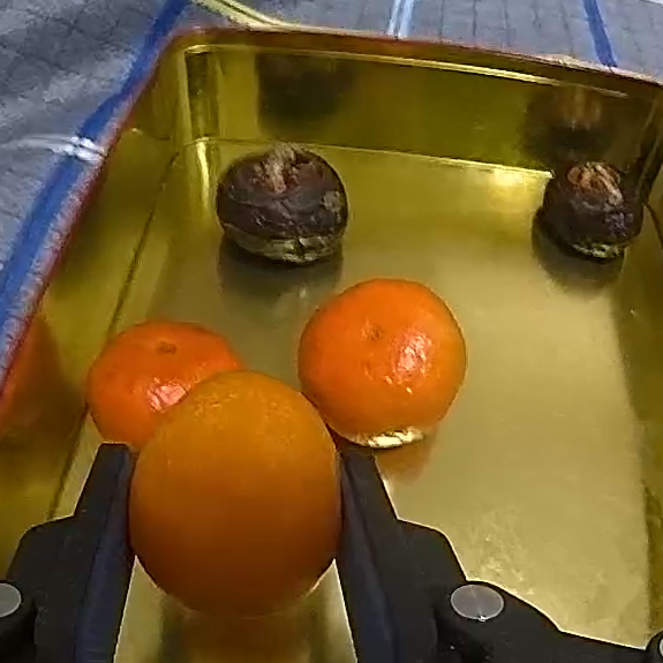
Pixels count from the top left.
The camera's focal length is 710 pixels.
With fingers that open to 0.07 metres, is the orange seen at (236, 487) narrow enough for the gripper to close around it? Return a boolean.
true
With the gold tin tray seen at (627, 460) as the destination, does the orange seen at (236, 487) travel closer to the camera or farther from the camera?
farther
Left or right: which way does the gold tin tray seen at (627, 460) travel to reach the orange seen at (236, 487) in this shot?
left
